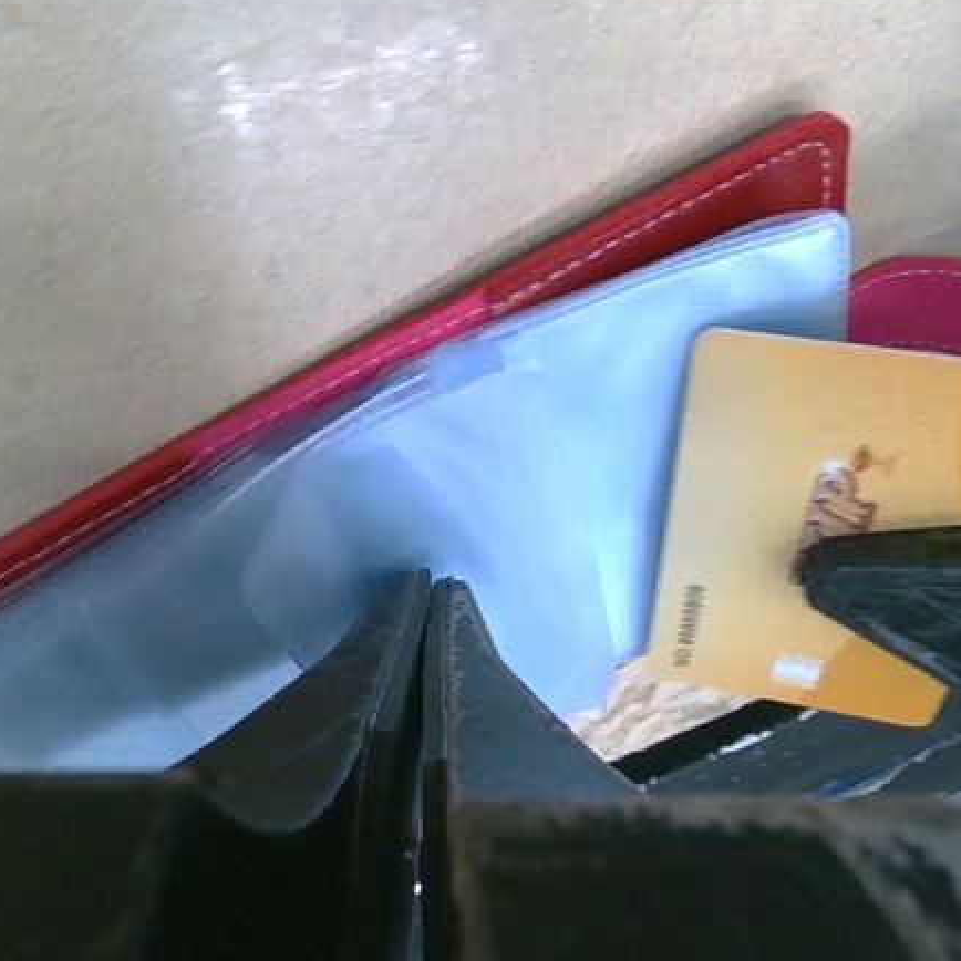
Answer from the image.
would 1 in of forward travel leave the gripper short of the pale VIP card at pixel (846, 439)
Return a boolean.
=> False
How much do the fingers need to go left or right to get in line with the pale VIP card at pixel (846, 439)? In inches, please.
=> right: 2.5
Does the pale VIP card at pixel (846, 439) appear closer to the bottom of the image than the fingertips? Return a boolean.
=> False
